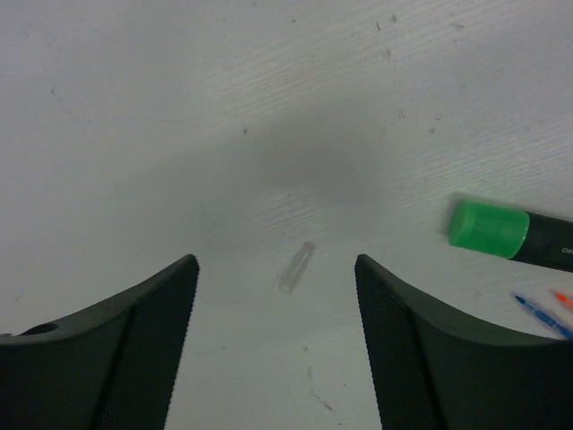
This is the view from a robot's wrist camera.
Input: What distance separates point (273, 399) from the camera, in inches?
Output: 10.5 in.
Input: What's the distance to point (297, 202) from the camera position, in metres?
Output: 0.209 m.
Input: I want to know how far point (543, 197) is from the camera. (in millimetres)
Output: 183 mm.
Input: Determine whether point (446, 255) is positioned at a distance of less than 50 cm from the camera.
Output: Yes.
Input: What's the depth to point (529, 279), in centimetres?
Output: 20.0 cm.
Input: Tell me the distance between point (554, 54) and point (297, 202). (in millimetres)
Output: 145 mm.
